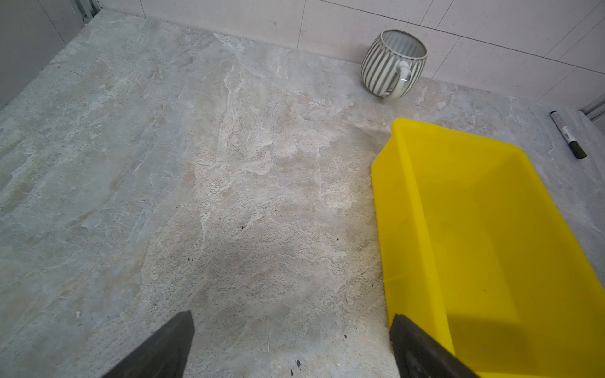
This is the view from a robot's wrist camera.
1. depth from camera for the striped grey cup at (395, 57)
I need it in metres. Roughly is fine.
Roughly 0.32 m.
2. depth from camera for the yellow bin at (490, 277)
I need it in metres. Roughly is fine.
Roughly 0.25 m.
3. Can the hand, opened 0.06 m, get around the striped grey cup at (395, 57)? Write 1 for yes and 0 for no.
0
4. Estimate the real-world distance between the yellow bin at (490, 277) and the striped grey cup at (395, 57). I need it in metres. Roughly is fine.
Roughly 0.31 m in a straight line.
